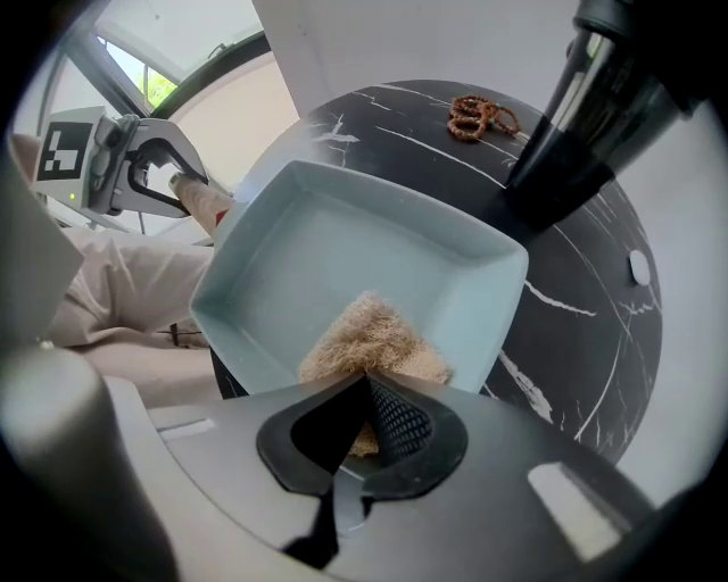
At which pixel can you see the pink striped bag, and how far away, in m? Can't see any pink striped bag
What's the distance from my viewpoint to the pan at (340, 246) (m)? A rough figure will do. 0.13
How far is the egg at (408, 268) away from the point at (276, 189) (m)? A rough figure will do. No egg visible
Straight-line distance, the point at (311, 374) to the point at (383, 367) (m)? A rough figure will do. 0.05
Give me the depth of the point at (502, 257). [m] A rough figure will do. 0.09
